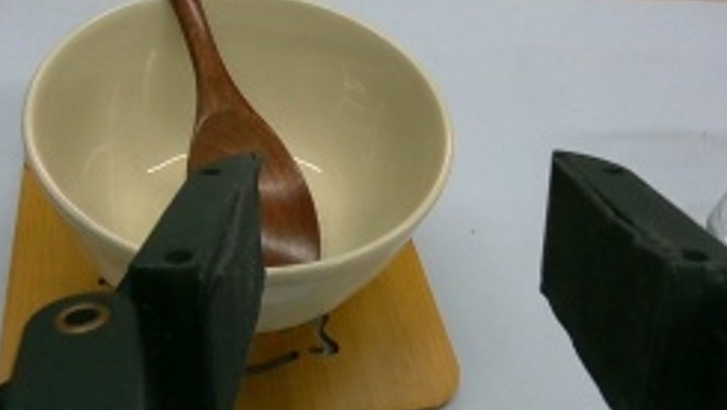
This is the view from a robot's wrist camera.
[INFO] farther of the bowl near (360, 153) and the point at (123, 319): bowl near (360, 153)
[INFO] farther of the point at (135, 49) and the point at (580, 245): point at (135, 49)
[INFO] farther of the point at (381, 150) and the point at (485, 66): point at (485, 66)
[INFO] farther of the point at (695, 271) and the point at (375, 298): point at (375, 298)
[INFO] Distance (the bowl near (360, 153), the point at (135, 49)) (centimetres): 8.5
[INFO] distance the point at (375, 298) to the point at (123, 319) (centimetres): 16.6
